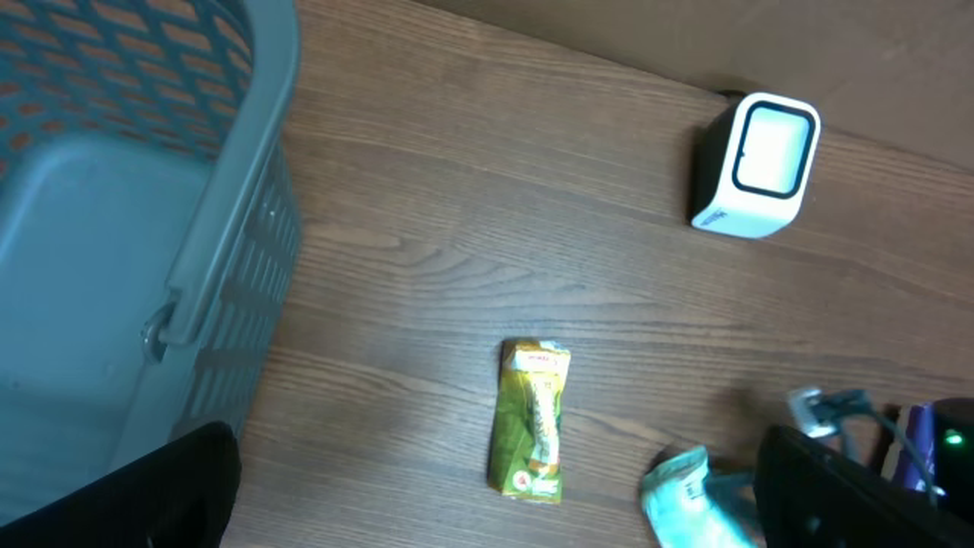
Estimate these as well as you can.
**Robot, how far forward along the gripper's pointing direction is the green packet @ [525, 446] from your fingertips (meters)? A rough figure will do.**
about 0.24 m

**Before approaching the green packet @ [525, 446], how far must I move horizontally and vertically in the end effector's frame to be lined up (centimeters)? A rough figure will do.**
3 cm to the right; 24 cm down

